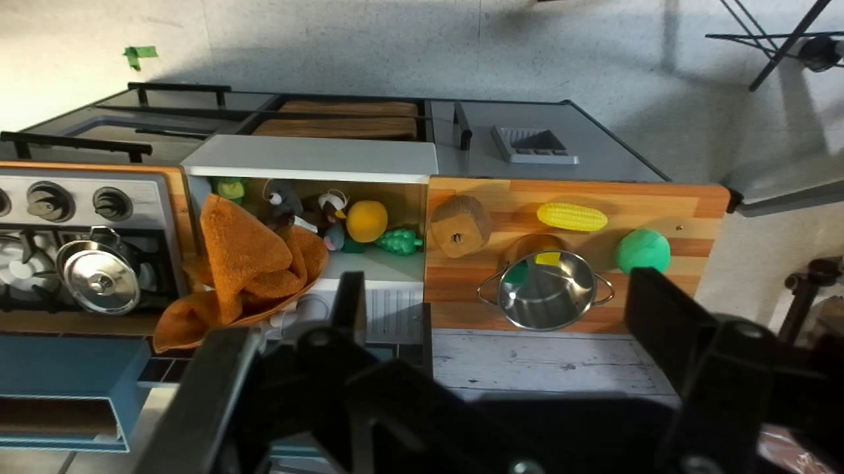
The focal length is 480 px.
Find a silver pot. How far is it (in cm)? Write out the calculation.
Pixel: (97, 262)
Edge pixels: (82, 240), (128, 311)
Span in pixels = √((128 - 82)² + (311 - 240)²) = 85 px
Actual span ≈ 10.6 cm
Distance = focal length × actual span / span in pixels = 480 × 10.6 / 85 = 59.9 cm
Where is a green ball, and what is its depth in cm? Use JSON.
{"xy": [643, 251], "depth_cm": 61.7}
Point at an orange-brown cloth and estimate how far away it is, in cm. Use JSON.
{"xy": [262, 267], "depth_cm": 58.6}
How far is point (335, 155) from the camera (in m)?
0.665
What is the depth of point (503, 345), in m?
0.679
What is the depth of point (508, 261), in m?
0.642
